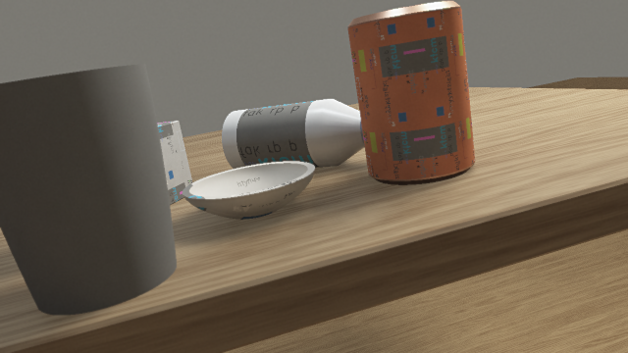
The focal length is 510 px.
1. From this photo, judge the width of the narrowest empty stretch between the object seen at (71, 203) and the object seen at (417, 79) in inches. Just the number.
5.4
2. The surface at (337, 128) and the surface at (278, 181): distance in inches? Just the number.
2.8
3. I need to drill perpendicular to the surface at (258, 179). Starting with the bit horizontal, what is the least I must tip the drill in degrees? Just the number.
47
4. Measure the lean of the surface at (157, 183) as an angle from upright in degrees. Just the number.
4
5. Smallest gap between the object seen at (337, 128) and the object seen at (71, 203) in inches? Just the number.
4.9
